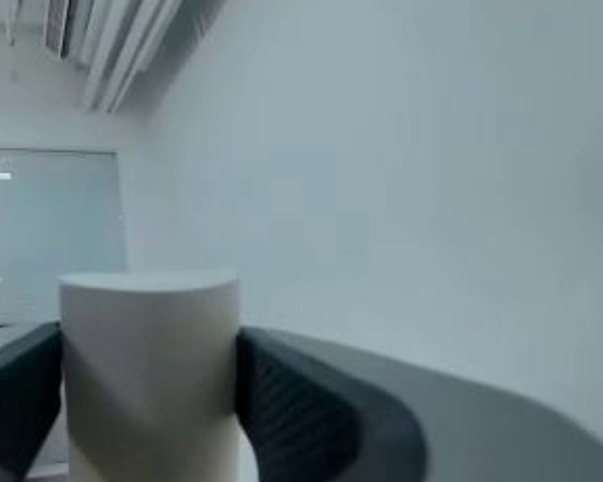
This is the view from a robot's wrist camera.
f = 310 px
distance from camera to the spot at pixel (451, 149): 88 cm
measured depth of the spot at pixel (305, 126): 120 cm
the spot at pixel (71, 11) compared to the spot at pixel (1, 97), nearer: The spot at pixel (71, 11)
